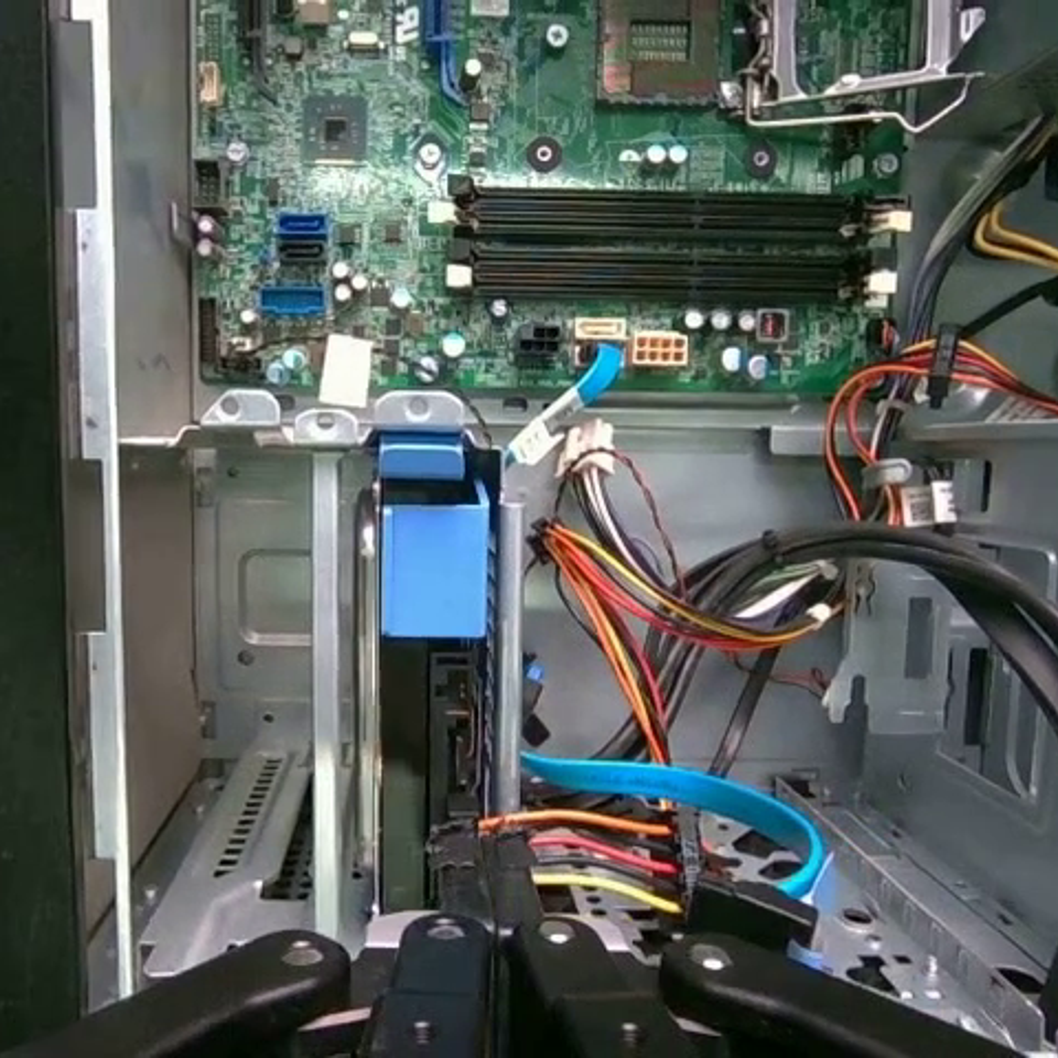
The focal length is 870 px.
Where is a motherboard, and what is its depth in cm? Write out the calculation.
Location: (468, 192)
Edge pixels: (192, 197), (895, 197)
Span in pixels = 895 − 192 = 703 px
True span ≈ 24.0 cm
Distance = focal length × true span ÷ span in pixels = 870 × 24.0 ÷ 703 = 29.7 cm
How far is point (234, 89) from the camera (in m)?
0.298
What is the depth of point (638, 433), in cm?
32.2
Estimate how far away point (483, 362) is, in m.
0.309
